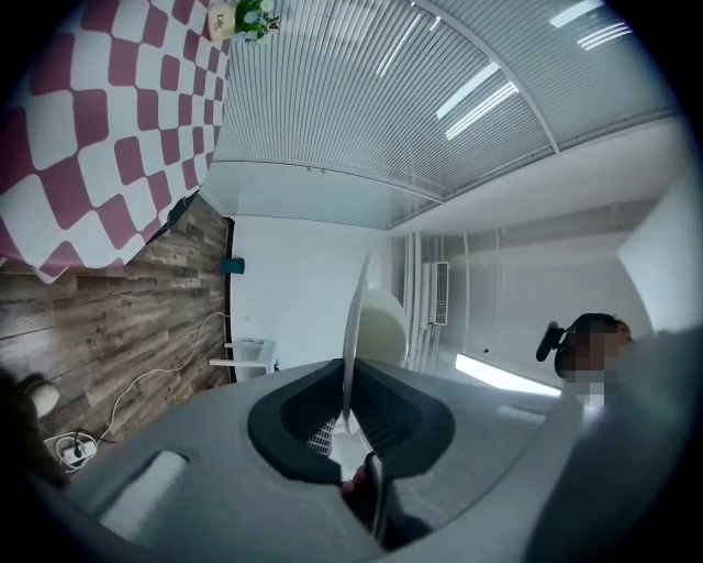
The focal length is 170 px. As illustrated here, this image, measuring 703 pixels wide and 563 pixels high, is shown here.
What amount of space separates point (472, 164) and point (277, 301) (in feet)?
8.27

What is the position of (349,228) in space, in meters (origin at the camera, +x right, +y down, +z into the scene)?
(0.016, -0.765, 2.410)

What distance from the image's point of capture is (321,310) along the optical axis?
2.31 meters

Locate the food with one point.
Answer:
(381,331)

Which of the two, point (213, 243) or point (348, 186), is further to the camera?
point (213, 243)

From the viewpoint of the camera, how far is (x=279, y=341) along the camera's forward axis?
2.16 m

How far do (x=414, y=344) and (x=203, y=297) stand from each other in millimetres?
2836

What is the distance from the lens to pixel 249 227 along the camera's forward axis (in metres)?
2.06

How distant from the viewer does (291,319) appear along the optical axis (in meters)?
2.20

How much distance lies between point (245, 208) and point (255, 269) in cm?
81.8

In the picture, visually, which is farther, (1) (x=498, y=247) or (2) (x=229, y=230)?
(2) (x=229, y=230)

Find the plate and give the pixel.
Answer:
[353,319]

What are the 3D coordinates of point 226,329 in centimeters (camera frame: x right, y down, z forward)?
(-170.2, 69.9, 196.6)

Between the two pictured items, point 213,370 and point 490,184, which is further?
point 213,370

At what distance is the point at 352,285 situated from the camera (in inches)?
95.71

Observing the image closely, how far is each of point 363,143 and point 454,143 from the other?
1.844 ft

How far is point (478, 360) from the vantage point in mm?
1365

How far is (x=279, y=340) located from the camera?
215.8 cm

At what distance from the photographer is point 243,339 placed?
203.0 centimetres
